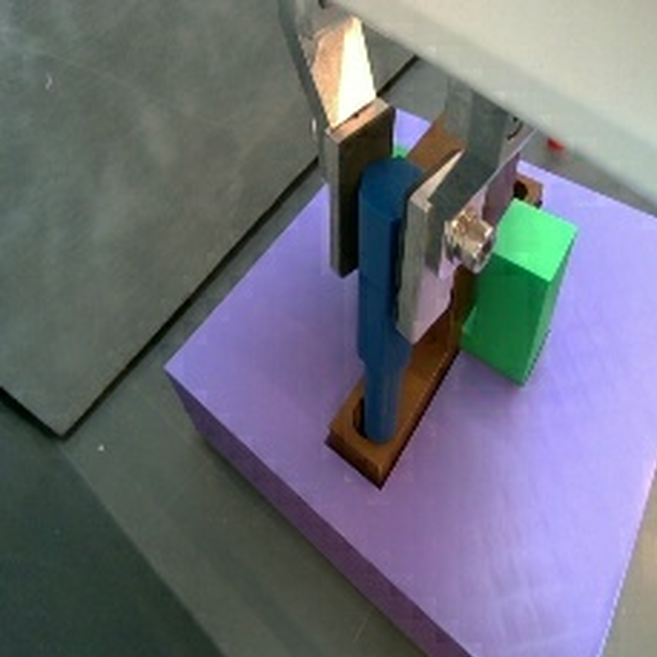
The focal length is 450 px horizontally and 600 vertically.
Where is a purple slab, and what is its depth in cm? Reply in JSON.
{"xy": [500, 540], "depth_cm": 19.0}
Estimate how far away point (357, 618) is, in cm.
23.0
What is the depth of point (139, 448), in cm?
29.1
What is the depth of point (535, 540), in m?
0.188
